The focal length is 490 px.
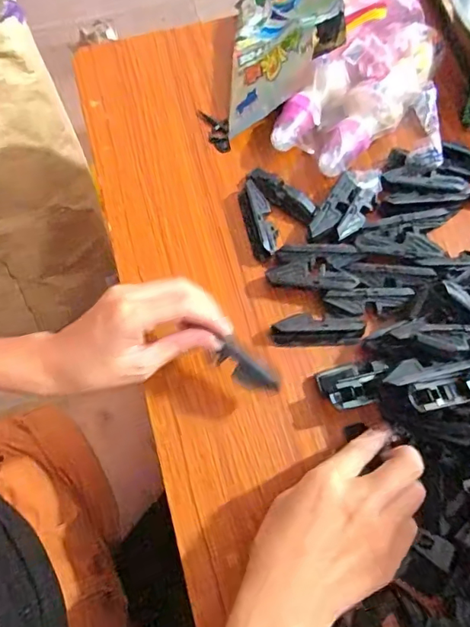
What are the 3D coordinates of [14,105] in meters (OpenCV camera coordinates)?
(-0.273, -0.257, 0.598)

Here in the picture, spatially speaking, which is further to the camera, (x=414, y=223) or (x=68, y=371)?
(x=414, y=223)

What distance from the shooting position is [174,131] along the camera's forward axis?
46.1 cm

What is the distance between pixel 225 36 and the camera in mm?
487

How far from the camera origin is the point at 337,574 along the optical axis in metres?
0.275

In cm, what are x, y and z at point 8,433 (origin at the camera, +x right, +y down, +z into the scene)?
(-24.4, 12.9, 53.5)

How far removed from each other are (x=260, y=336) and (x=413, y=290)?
0.414ft

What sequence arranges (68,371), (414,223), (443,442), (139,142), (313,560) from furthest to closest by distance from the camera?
(139,142) > (414,223) > (443,442) > (68,371) > (313,560)

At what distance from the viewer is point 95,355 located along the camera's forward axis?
0.314 meters

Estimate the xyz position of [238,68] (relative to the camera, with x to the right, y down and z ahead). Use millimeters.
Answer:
(3, -228, 451)

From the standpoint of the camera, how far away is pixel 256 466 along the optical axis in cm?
36.5

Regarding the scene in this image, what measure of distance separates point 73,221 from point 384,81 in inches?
18.99

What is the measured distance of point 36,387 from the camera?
12.66 inches

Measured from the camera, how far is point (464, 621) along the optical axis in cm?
31.4

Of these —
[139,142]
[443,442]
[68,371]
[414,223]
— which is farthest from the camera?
[139,142]

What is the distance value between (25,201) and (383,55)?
50.0cm

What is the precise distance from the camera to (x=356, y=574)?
0.912 ft

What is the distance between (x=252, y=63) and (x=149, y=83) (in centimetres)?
10.6

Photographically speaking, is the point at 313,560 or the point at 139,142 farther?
the point at 139,142

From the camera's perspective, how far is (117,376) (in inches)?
12.61

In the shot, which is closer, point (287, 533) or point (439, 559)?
point (287, 533)

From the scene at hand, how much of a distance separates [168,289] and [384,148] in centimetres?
25.6

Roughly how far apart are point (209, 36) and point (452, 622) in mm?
528
